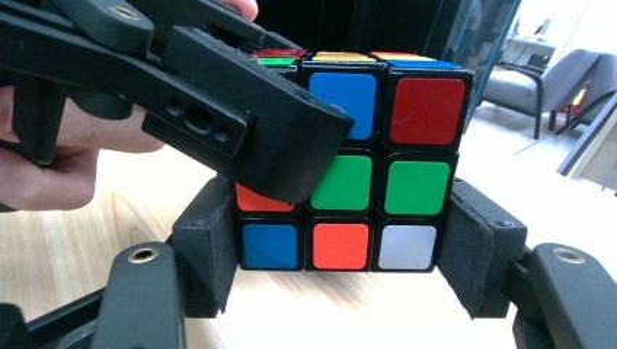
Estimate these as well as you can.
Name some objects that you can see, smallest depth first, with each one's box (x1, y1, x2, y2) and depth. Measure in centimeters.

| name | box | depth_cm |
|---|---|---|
| gray armchair | [482, 49, 600, 140] | 270.8 |
| gray armchair | [556, 54, 617, 134] | 282.6 |

